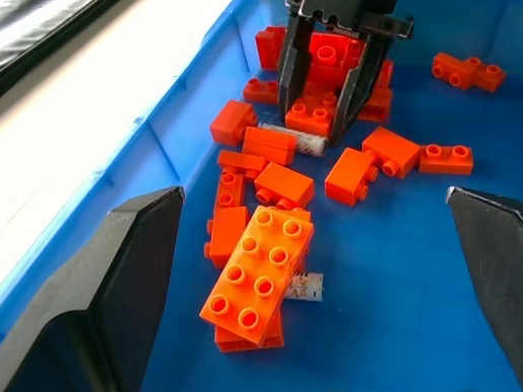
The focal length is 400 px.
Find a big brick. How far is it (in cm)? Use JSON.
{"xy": [256, 276], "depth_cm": 17.9}
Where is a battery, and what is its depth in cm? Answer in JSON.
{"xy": [299, 142], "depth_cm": 25.0}
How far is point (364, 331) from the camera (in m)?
0.184
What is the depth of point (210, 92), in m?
0.262
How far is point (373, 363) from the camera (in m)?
0.175
